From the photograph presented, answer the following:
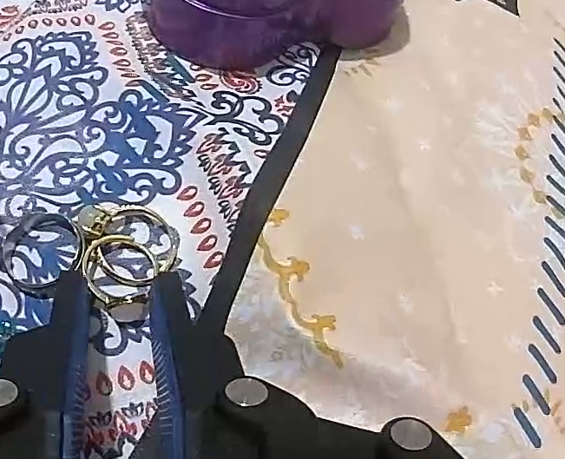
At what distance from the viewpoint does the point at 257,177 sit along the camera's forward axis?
0.133 metres

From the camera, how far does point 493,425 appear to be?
13.4 cm

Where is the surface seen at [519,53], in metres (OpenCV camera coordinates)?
(0.111, -0.071, 0.214)

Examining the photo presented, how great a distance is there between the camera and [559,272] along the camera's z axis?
0.546 ft

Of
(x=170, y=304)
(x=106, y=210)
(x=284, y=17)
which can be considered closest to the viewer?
(x=170, y=304)

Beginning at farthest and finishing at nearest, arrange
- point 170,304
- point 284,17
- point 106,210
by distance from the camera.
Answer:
point 284,17
point 106,210
point 170,304

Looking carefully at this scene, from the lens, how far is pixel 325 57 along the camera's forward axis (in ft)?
0.610

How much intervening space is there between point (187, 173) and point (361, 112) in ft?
0.228

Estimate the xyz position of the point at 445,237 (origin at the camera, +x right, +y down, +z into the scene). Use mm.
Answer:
(52, 4, 164)

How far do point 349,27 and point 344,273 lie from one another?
3.83 inches

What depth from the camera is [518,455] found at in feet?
0.429

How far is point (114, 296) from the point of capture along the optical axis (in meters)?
0.122

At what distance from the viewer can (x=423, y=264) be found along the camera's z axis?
0.508 ft

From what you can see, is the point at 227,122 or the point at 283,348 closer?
the point at 283,348

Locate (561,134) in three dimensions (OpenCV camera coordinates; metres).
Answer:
(0.119, -0.033, 0.199)

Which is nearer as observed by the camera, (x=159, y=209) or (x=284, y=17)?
(x=159, y=209)

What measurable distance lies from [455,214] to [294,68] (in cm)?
7.1

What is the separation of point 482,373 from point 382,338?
4.7 cm

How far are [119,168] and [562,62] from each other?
0.673 ft

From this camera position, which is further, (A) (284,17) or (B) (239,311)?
(A) (284,17)

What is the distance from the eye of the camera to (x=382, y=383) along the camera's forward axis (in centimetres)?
11.2

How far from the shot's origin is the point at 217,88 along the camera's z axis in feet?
0.531

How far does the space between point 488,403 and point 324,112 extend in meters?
0.100
